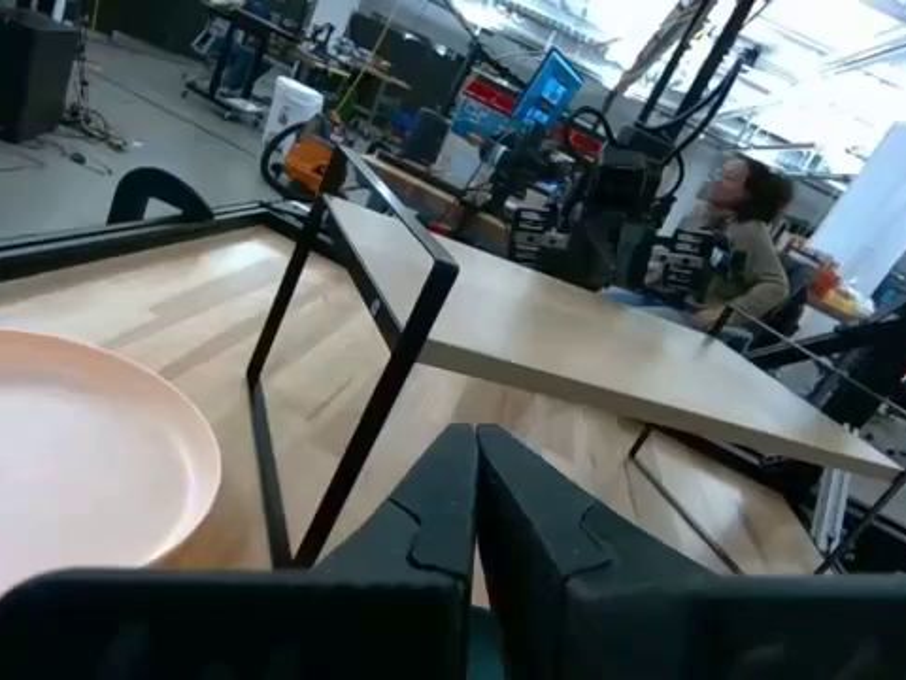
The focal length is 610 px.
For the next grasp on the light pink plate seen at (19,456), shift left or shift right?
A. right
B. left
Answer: B.
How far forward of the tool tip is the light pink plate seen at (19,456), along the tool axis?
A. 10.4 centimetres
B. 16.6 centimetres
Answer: B.
